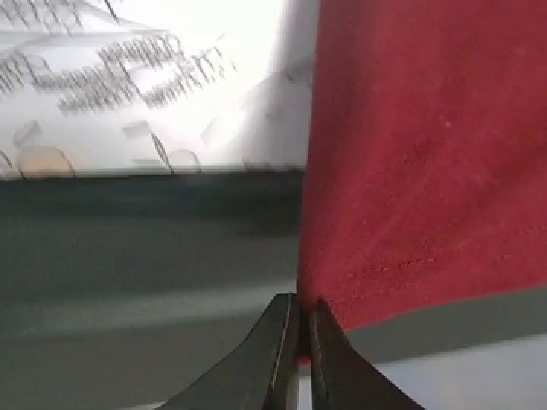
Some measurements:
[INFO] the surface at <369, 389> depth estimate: 8.4 cm.
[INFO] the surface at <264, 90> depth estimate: 12.9 cm.
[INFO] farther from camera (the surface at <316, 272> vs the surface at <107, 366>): The surface at <107, 366>.
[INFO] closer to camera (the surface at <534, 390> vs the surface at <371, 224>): The surface at <371, 224>.
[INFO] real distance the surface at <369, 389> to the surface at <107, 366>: 13.8 cm.
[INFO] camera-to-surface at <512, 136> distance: 15.4 cm.
